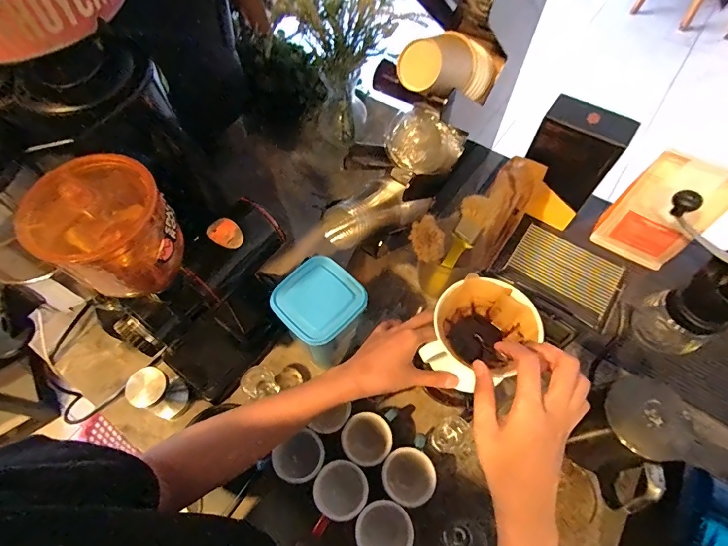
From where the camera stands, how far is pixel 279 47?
0.752 meters

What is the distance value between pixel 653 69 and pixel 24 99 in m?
2.781

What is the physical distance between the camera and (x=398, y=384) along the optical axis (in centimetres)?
44.4

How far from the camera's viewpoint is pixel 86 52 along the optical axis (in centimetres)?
35.5

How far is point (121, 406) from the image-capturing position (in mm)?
538

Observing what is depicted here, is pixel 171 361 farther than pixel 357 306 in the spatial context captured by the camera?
Yes

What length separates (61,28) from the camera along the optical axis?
0.943 feet

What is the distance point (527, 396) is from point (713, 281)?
357mm

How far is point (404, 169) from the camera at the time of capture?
58.8cm

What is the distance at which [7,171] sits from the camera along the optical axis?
1.036ft

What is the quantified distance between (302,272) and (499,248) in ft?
1.109

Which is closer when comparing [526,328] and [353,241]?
[526,328]

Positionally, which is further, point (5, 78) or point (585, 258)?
point (585, 258)

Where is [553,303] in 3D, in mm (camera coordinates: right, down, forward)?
(303, 50, 634)

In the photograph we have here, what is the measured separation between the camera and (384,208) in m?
0.557

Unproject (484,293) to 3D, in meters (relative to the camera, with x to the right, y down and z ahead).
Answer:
(0.140, 0.025, 0.455)

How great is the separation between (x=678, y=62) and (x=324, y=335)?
8.845 ft

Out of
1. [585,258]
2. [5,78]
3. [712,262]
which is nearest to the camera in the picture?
[5,78]

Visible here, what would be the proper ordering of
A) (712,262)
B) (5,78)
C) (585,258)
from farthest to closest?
(585,258)
(712,262)
(5,78)

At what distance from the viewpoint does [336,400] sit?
417 millimetres

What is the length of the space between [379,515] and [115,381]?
1.391ft

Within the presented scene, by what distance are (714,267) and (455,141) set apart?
1.195 ft

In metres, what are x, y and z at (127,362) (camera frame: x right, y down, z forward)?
(-0.359, 0.136, 0.566)
